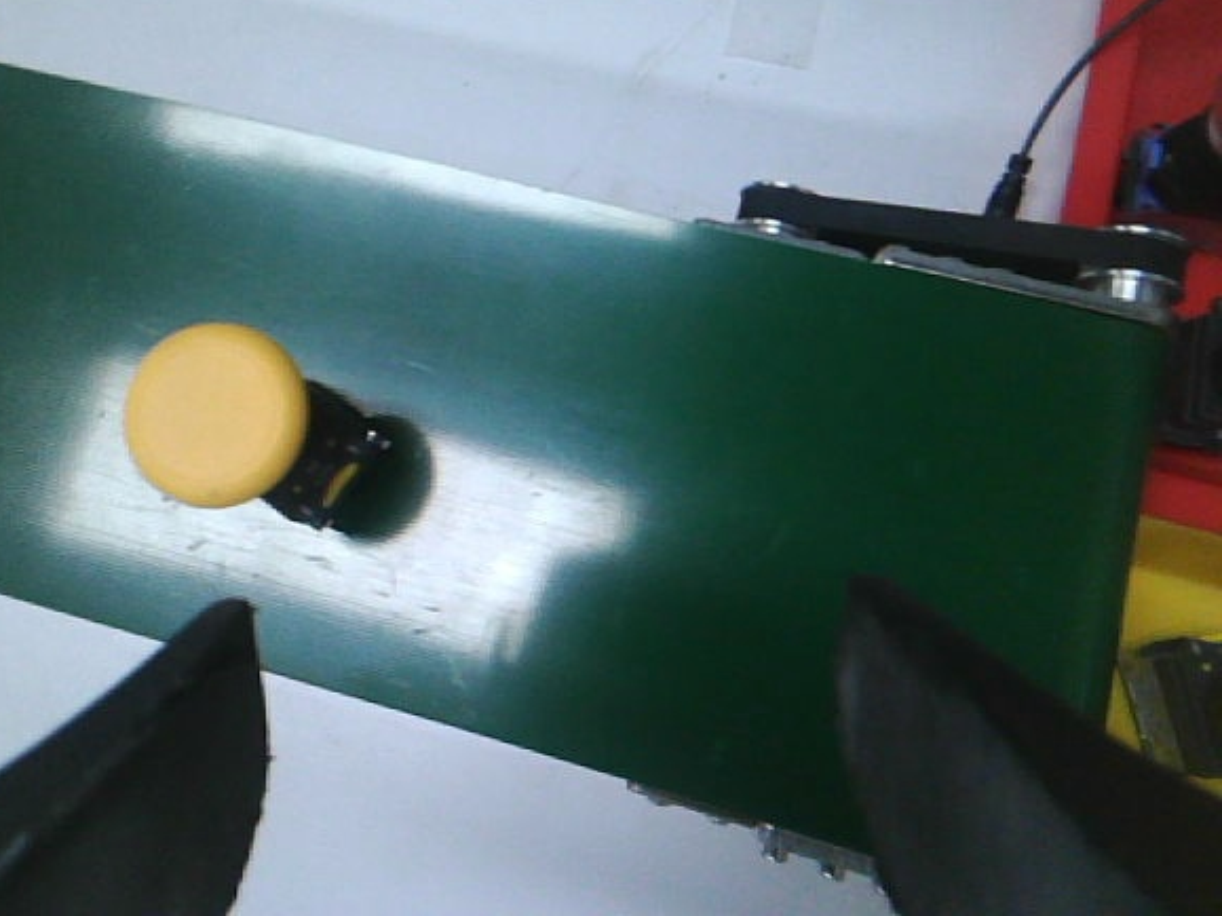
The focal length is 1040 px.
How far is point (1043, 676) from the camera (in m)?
0.257
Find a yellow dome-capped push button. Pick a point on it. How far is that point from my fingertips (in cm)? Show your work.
Where the fingertips would meet: pixel (566, 670), depth ~ 11.7 cm
Yellow dome-capped push button: pixel (216, 408), depth ~ 15.7 cm
Forward = object depth - fingertip depth = 15.7 - 11.7 = 4.0 cm
Right of the fingertips ~ -5.2 cm
Down from the fingertips ~ -2.8 cm
Distance = sqrt(forward**2 + right**2 + down**2) = sqrt(4.0**2 + (-5.2)**2 + (-2.8)**2) = 7.1 cm
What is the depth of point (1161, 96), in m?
0.349
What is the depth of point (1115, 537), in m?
0.262
